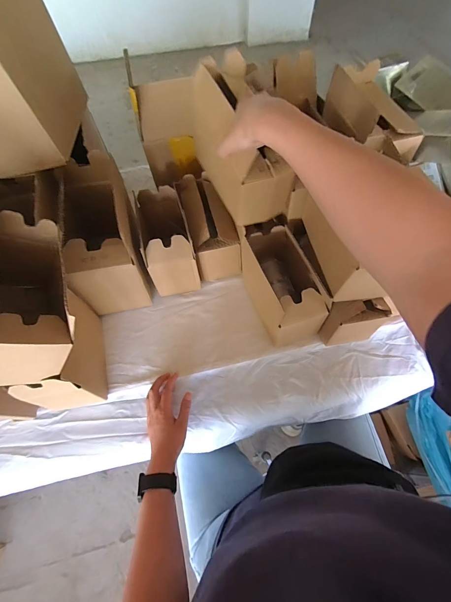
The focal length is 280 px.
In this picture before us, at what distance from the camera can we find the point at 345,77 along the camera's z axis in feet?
1.495

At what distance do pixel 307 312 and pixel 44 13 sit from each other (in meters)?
0.695

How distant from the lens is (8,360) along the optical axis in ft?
1.099

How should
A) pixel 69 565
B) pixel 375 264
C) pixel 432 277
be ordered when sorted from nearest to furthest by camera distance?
pixel 432 277 → pixel 375 264 → pixel 69 565

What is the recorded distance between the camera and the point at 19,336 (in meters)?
0.330

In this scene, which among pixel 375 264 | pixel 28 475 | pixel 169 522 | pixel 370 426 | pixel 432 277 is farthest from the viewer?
pixel 370 426

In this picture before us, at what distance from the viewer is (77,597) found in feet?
2.890

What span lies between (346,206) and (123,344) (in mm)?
494

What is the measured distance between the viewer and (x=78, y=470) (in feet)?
1.877

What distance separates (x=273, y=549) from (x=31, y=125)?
2.085ft

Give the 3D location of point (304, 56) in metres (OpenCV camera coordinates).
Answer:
(0.158, -0.489, 0.552)

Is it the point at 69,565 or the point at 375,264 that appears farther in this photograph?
the point at 69,565

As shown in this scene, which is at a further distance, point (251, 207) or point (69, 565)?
point (69, 565)

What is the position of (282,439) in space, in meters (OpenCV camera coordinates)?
(0.215, 0.523, 1.045)

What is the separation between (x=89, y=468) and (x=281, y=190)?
66.5 cm

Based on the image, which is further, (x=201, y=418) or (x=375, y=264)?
(x=201, y=418)

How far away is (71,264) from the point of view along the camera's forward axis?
47.3 cm

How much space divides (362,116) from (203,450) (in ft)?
2.232

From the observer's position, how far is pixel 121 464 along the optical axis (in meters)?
0.619

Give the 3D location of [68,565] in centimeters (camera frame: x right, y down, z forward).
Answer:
(-51.4, 86.3, 90.2)

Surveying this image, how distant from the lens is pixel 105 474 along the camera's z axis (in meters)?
1.015

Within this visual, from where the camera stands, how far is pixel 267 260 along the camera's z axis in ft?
1.836

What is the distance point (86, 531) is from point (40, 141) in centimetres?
117.8
